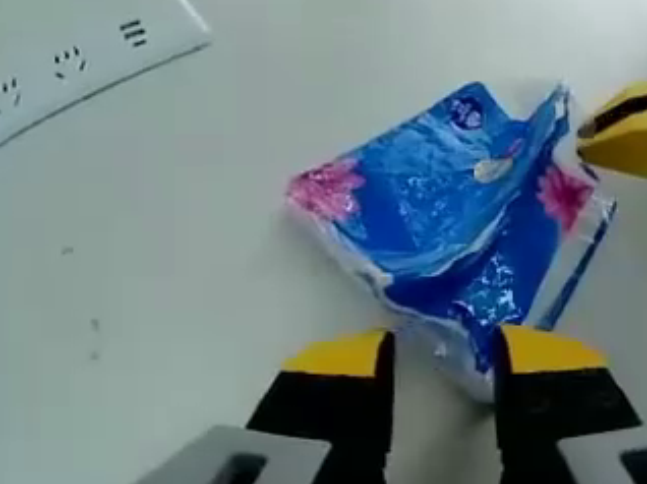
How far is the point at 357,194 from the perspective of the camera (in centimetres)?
16.6

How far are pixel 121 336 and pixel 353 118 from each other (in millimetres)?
141

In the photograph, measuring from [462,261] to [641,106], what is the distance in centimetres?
12.0

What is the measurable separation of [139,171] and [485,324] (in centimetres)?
14.9

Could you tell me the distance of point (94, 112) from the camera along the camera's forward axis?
7.07 inches

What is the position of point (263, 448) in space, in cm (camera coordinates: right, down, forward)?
(-1.3, 3.9, 7.4)

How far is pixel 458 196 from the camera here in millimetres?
167

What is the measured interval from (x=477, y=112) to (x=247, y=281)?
138mm

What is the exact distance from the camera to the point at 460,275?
0.463 ft

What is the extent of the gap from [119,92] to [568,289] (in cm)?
22.7

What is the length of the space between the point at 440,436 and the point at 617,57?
1.070ft

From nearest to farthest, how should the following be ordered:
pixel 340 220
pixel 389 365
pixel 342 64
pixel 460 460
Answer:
1. pixel 389 365
2. pixel 460 460
3. pixel 340 220
4. pixel 342 64

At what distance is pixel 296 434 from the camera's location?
0.265ft

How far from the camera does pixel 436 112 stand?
19.9 centimetres

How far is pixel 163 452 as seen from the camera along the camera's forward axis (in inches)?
4.85

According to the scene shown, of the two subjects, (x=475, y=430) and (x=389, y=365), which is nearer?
(x=389, y=365)

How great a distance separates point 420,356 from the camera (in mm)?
148

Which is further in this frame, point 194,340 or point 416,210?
point 416,210

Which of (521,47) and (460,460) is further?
(521,47)

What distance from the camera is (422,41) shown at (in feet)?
0.771

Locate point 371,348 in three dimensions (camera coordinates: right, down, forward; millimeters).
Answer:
(11, 27, 107)

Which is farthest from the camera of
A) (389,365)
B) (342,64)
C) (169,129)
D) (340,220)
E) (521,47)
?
(521,47)

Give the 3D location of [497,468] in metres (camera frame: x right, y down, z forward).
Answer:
(0.053, 0.084, 0.129)
